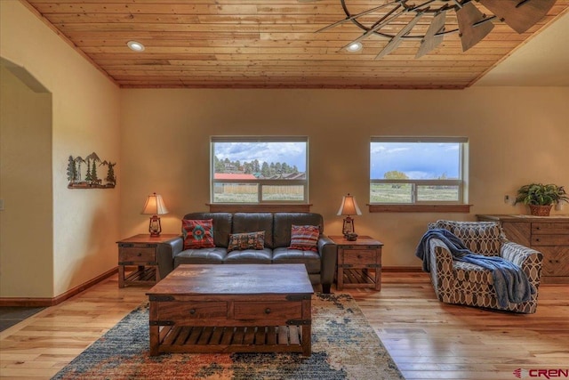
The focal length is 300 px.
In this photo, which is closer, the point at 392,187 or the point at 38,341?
the point at 38,341

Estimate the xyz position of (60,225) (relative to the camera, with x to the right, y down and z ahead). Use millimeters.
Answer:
(-2494, 397, 3293)

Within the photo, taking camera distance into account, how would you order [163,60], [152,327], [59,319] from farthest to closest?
1. [163,60]
2. [59,319]
3. [152,327]

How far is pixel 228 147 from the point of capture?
4.57 metres

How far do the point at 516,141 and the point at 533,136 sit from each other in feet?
0.84

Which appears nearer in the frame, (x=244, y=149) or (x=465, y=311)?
(x=465, y=311)

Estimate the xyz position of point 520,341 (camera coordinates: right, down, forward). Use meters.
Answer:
(2.01, 1.29, 2.51)

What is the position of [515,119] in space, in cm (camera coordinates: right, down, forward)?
(345, -105, 442)

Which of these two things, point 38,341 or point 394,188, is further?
point 394,188

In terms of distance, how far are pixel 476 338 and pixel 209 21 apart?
4.04 meters

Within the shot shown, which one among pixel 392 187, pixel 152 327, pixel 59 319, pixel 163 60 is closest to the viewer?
pixel 152 327

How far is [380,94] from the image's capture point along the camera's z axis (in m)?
4.45

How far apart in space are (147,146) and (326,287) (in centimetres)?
330

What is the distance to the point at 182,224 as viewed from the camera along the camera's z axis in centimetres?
402

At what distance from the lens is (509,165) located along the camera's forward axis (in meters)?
4.42

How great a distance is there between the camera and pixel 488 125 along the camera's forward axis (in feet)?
14.6

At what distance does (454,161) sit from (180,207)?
428 cm

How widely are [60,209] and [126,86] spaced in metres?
2.13

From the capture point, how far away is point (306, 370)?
6.89 ft

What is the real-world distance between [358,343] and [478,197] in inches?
129

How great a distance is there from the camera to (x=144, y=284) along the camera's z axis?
3.80 meters

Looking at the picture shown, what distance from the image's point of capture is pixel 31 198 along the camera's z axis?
3.18 meters

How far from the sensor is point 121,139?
448cm
